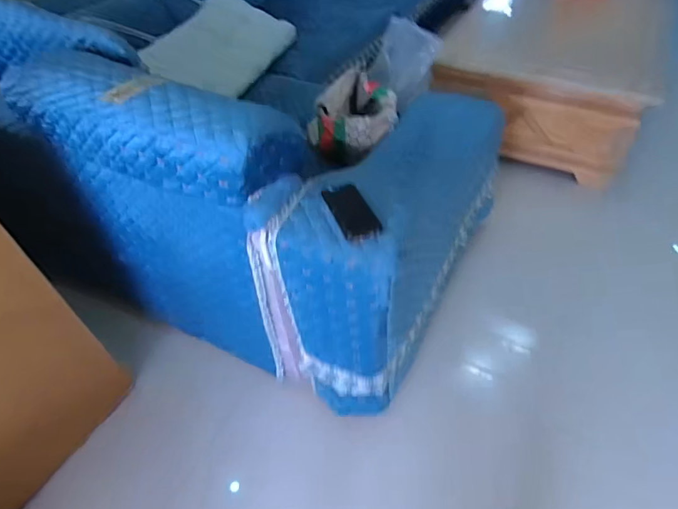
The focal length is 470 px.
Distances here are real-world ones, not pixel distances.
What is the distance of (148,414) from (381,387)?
0.763 metres

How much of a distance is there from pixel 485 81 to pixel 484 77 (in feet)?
0.053

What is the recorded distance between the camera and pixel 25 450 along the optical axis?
126.4cm

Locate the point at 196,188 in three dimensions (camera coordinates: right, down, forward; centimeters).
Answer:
(-28.1, -13.1, 93.6)

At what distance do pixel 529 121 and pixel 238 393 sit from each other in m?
1.581

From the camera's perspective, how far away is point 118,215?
1203 mm

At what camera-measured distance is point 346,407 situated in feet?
4.037

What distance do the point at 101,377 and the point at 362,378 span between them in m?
0.788

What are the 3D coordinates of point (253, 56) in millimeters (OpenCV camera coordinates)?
(-321, -751, 1774)

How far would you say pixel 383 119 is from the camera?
1.390 metres

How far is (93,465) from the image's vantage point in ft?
4.422

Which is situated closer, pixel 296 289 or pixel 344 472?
pixel 296 289

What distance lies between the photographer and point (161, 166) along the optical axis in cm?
93.9

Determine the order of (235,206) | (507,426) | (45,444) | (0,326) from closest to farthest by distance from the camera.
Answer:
(235,206) → (0,326) → (45,444) → (507,426)

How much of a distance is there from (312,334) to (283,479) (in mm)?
560

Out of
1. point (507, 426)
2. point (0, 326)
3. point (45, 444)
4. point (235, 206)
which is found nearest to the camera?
point (235, 206)

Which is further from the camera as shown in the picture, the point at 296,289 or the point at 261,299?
the point at 261,299

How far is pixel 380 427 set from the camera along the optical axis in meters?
1.517

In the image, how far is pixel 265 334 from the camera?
125.6cm

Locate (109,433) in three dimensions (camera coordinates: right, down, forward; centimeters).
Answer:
(-66.9, 52.4, 141.6)

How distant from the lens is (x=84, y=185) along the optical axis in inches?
45.70

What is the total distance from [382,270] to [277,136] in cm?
33.3
